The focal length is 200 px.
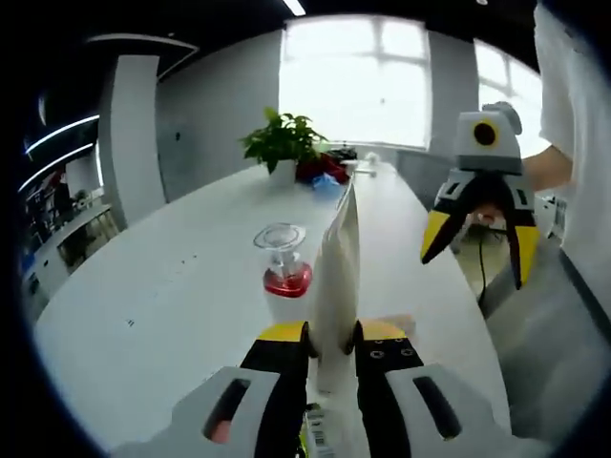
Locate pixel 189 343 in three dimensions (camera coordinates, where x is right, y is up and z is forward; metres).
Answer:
(-0.195, -0.156, 0.211)

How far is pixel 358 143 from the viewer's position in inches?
79.38

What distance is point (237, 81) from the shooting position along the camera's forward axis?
175.2cm

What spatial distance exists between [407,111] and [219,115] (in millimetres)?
2232

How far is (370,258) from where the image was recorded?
40.8cm

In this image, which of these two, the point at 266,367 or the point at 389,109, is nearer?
the point at 266,367

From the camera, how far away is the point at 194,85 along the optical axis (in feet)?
5.73

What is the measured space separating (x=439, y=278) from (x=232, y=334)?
1.214ft

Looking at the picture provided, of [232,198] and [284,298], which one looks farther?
[232,198]

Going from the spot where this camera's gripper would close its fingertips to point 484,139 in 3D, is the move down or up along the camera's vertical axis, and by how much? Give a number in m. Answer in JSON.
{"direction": "up", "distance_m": 0.144}

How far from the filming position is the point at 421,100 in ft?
5.41

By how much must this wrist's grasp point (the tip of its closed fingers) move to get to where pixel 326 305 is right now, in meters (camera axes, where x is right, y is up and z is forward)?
(0.003, 0.019, -0.038)

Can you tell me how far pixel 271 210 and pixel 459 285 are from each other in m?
0.57

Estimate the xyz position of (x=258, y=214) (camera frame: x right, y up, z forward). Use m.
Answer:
(-0.212, 0.067, 0.617)

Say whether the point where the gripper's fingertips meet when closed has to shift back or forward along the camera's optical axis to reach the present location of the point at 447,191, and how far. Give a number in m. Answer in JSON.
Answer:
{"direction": "forward", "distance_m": 0.047}

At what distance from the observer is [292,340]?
9.0 cm

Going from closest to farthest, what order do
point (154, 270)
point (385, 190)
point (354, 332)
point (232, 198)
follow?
point (354, 332) → point (154, 270) → point (232, 198) → point (385, 190)

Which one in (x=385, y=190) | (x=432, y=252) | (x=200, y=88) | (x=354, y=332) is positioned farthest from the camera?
(x=200, y=88)

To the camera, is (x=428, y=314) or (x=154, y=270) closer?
(x=428, y=314)

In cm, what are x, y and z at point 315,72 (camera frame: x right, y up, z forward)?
(-10.4, 180.0, 169.0)

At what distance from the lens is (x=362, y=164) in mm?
1444

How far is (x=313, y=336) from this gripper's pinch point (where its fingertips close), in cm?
3.0

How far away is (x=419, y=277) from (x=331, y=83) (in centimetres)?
222.0

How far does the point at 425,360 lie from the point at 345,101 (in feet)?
7.49

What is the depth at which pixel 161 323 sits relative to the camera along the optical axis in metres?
0.23

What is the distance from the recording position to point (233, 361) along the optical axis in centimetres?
20.2

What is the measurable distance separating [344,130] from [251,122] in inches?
42.84
